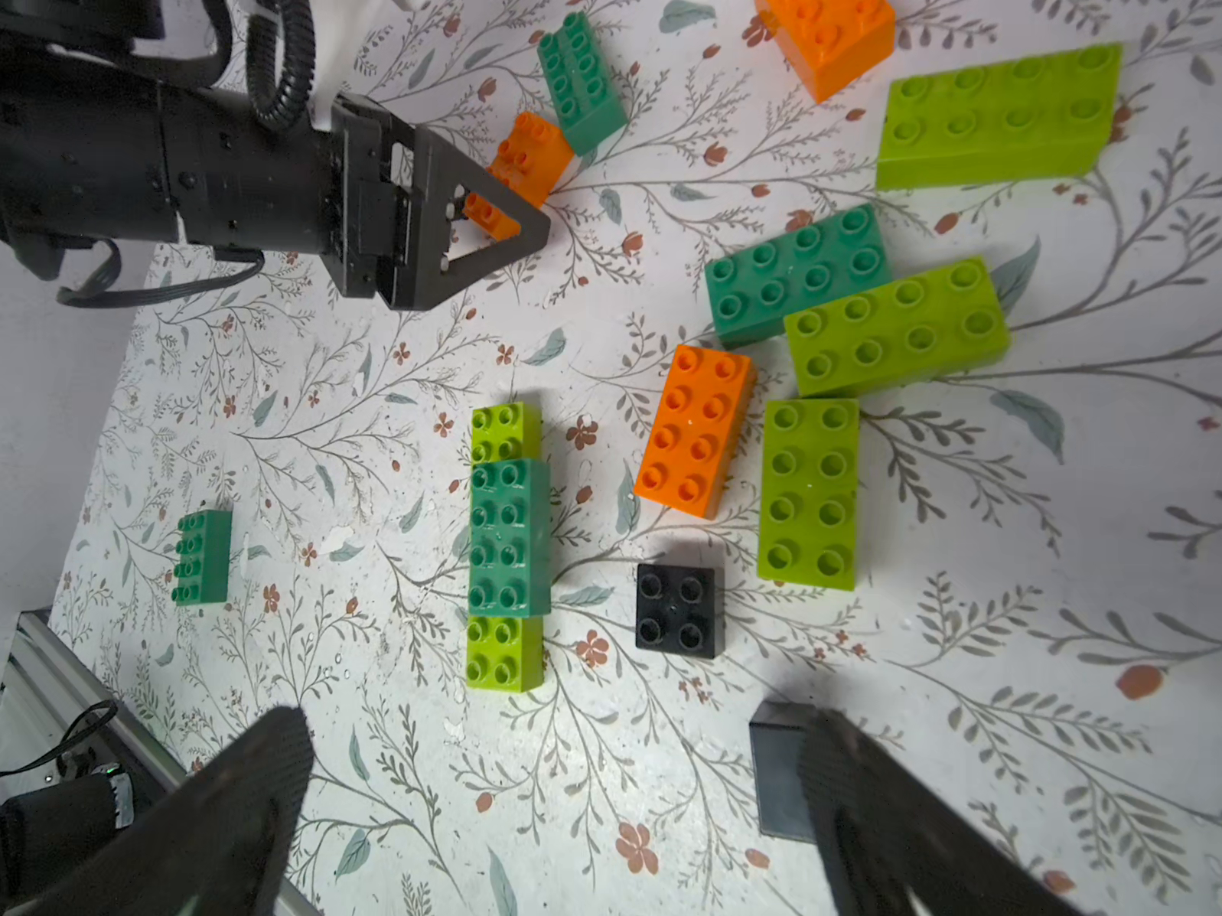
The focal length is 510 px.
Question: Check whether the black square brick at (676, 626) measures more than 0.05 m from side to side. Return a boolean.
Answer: False

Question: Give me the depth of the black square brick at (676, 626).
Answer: 0.202 m.

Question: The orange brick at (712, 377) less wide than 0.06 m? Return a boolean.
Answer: True

